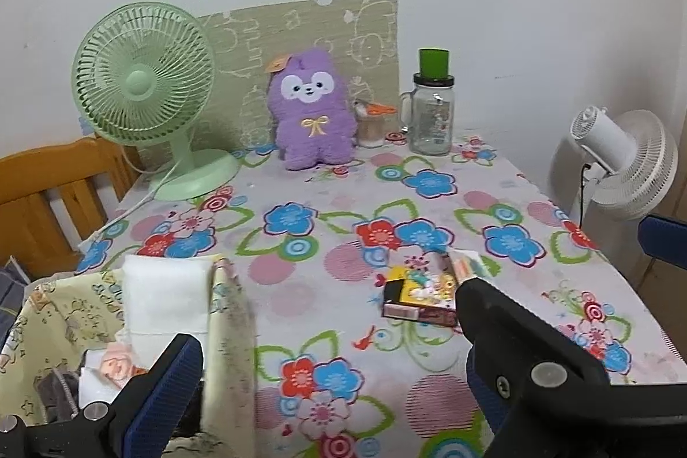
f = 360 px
<question>depth check: the purple plush toy vs the white cloth @ (166, 294), which is farther
Use a full sentence.</question>
<answer>Checking the purple plush toy against the white cloth @ (166, 294), the farther from the camera turns out to be the purple plush toy.</answer>
<question>Depth estimate for the green lid, please. Use a full sentence.</question>
<answer>Looking through the camera, the green lid is about 51.2 cm away.</answer>
<question>Would you say the purple plush toy is wider than 9 cm? Reply YES or NO.</question>
<answer>YES</answer>
